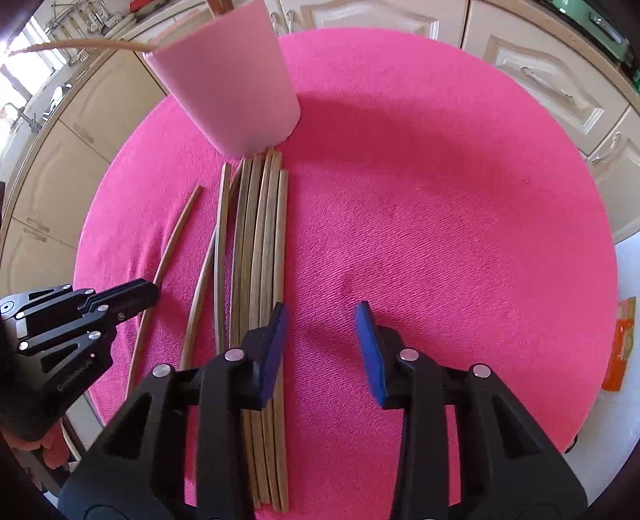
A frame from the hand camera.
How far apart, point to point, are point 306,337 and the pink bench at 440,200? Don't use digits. Twelve centimetres
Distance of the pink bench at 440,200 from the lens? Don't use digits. Fourteen centimetres
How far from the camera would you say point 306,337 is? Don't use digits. Thirteen centimetres
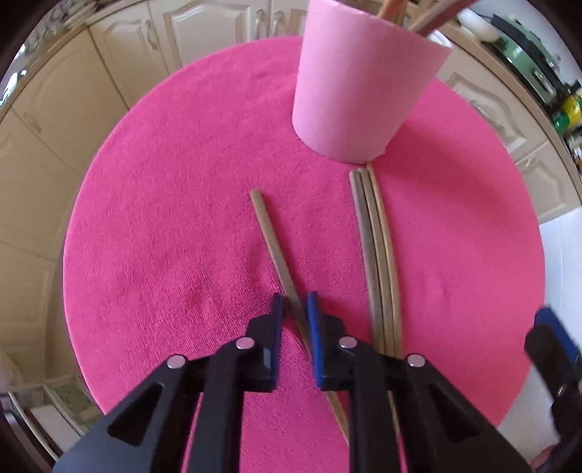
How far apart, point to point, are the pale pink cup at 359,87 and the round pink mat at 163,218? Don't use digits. Fourteen centimetres
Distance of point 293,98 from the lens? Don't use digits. Seventeen centimetres
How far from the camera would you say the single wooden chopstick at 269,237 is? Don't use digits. Thirteen centimetres
